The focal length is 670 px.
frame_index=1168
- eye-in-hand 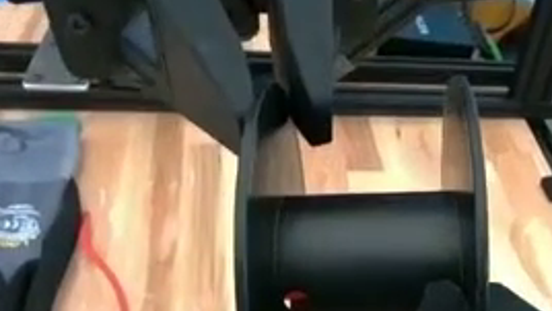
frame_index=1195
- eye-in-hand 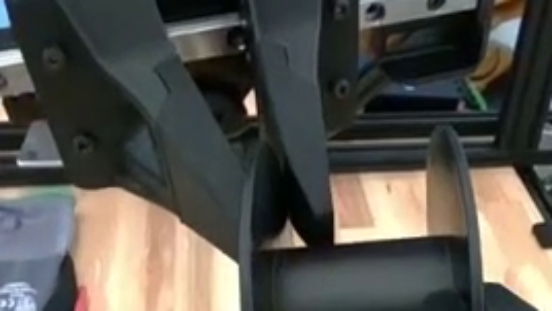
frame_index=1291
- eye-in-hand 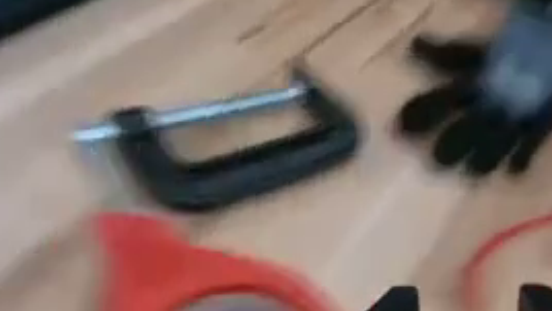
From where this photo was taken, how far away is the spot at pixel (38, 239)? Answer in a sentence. In this image, the depth of the spot at pixel (38, 239) is roughly 37.4 centimeters.
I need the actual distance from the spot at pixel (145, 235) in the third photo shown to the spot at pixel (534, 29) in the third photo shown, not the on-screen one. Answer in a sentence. The distance from the spot at pixel (145, 235) in the third photo shown to the spot at pixel (534, 29) in the third photo shown is 41.3 centimeters.
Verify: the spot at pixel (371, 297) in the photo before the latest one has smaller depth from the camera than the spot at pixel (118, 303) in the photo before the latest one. Yes
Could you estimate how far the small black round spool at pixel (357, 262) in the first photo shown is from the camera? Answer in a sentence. Along the camera's viewing axis, the small black round spool at pixel (357, 262) in the first photo shown is 11.3 centimeters out.
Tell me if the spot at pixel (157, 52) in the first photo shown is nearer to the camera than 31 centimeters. Yes
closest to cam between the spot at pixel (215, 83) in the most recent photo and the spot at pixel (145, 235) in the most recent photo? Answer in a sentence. Looking at the spot at pixel (215, 83) in the most recent photo and the spot at pixel (145, 235) in the most recent photo, what sits nearer the lens is the spot at pixel (145, 235) in the most recent photo.
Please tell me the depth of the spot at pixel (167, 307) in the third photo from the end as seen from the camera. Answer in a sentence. The estimated depth of the spot at pixel (167, 307) in the third photo from the end from the camera is 43.9 centimeters.
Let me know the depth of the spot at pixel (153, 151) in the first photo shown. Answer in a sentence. In camera coordinates, the spot at pixel (153, 151) in the first photo shown has a depth of 56.2 centimeters.
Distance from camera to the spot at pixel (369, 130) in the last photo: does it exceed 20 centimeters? Yes
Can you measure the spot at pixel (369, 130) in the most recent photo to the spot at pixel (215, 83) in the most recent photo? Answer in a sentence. Taking depth into account, the spot at pixel (369, 130) in the most recent photo and the spot at pixel (215, 83) in the most recent photo are 11.3 centimeters apart.
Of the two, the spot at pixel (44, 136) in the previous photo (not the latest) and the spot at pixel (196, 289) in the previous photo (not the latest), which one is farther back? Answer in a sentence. Checking the spot at pixel (44, 136) in the previous photo (not the latest) against the spot at pixel (196, 289) in the previous photo (not the latest), the farther from the camera turns out to be the spot at pixel (44, 136) in the previous photo (not the latest).
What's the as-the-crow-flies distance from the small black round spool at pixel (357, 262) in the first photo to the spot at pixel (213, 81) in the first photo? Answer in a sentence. The Euclidean distance from the small black round spool at pixel (357, 262) in the first photo to the spot at pixel (213, 81) in the first photo measures 4.0 centimeters.
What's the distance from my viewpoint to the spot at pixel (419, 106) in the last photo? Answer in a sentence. The camera sees the spot at pixel (419, 106) in the last photo at a depth of 47.3 centimeters.
